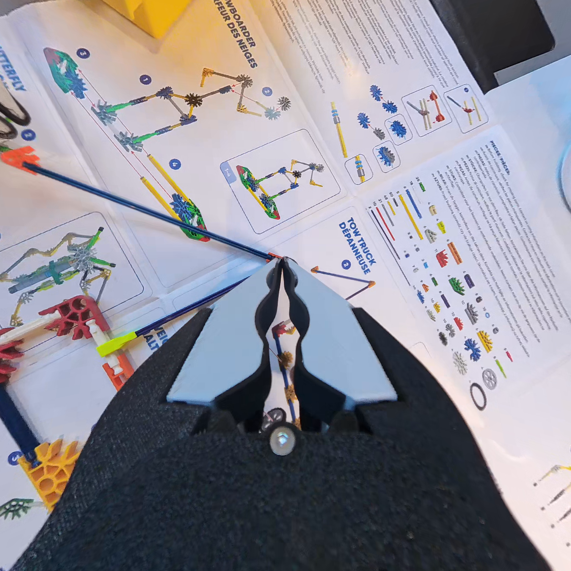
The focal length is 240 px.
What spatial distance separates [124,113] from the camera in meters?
0.147

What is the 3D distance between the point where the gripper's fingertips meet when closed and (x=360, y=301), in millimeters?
60

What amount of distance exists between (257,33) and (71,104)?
130 mm

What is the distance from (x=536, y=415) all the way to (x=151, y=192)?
0.317m

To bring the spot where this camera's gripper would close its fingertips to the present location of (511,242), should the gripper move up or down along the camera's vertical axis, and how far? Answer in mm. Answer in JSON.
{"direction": "up", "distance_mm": 20}

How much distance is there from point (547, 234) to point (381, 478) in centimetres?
26.2

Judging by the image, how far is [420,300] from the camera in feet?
0.569

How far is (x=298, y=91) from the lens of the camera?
0.169 metres

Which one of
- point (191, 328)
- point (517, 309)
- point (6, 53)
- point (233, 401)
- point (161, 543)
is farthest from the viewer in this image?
point (517, 309)

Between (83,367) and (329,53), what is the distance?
263 millimetres

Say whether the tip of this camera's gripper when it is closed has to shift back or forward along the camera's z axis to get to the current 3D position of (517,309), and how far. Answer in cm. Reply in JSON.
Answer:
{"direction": "forward", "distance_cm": 3.5}

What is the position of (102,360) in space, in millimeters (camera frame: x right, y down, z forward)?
(-104, 43, 136)

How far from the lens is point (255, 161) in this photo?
0.160 m

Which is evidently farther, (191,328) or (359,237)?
(359,237)

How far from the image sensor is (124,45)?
150 mm

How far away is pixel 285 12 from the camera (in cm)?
17.1

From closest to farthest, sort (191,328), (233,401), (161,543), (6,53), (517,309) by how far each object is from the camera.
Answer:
(161,543), (233,401), (191,328), (6,53), (517,309)

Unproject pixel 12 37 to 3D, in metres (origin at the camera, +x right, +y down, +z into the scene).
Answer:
(-0.158, -0.144, 0.139)

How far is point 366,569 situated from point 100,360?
154mm

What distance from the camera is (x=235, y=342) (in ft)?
0.264

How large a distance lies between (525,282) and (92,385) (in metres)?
0.309

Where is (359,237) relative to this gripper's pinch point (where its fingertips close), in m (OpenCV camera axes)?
(0.052, -0.020, 0.017)

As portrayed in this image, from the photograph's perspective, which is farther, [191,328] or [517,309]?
[517,309]

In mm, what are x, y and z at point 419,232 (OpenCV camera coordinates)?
(99, -40, 178)

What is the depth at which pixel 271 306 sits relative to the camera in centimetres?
10.2

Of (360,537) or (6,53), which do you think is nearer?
(360,537)

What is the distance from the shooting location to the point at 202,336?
0.083 metres
